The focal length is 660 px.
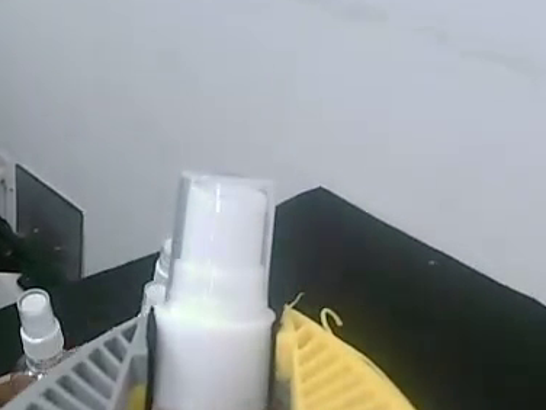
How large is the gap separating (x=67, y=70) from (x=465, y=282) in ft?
3.080

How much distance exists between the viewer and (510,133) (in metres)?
0.729

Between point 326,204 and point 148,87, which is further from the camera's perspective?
point 148,87

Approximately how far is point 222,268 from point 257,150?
2.888ft

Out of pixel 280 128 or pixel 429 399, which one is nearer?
pixel 429 399

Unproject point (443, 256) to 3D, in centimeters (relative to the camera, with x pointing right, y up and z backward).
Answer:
(20.1, -6.1, -79.6)

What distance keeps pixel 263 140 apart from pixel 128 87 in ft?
1.156

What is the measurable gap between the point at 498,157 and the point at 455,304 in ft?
0.554

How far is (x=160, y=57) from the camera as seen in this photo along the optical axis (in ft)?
3.644

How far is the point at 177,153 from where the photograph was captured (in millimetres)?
1152

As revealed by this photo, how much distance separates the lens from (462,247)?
0.802 m

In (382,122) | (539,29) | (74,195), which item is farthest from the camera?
(74,195)

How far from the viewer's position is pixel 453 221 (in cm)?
80.1

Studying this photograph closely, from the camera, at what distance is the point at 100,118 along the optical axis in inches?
51.22

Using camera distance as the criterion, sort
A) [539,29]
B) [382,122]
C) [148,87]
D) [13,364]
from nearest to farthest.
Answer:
[13,364] < [539,29] < [382,122] < [148,87]

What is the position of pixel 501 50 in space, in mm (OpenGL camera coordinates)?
(239, 162, -711)

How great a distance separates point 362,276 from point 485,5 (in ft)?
1.032

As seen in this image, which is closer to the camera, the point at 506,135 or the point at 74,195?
the point at 506,135

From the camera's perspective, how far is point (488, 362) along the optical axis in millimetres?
639

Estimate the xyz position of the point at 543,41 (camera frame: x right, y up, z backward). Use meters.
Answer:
(0.269, 0.163, -0.680)

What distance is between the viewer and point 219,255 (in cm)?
12.7

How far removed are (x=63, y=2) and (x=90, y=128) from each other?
9.91 inches

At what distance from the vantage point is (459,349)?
64.9cm
